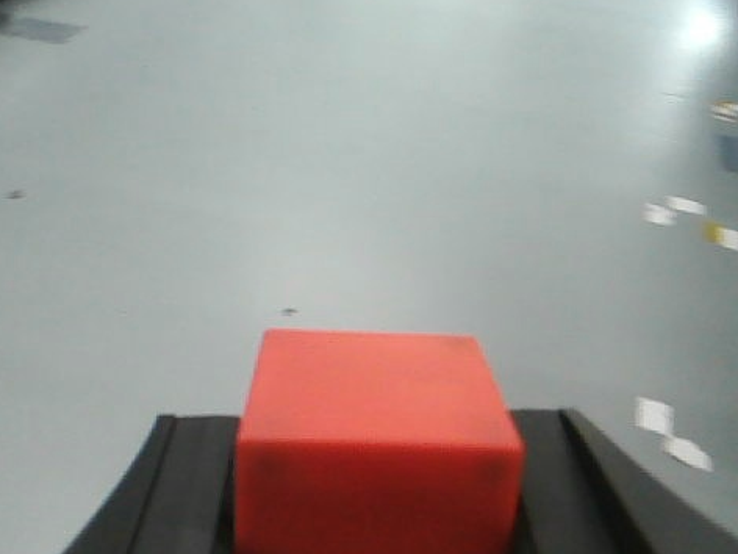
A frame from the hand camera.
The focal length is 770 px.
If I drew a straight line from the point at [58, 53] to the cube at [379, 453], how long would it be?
242 centimetres

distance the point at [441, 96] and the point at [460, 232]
56 centimetres

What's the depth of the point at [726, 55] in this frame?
224 centimetres

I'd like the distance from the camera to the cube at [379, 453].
10 centimetres

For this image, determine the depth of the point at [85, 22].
238 centimetres

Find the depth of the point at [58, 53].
224 centimetres

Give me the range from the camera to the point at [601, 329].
150 centimetres

